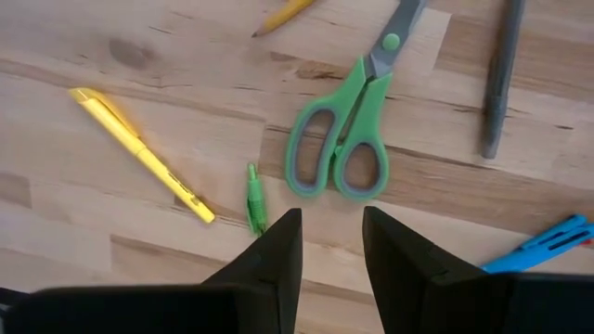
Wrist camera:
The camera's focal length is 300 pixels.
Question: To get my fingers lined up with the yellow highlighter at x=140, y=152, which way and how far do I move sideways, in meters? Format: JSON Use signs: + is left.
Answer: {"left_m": 0.133}

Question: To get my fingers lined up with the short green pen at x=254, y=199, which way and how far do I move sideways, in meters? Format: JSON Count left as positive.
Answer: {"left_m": 0.048}

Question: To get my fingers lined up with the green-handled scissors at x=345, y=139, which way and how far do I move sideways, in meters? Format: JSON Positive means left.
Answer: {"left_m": -0.018}

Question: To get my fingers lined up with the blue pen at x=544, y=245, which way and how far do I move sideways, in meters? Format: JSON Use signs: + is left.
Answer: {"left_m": -0.168}

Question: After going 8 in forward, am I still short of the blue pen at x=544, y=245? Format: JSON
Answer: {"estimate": false}

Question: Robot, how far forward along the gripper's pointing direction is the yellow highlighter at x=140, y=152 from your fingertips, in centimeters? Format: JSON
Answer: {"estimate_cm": 11.7}

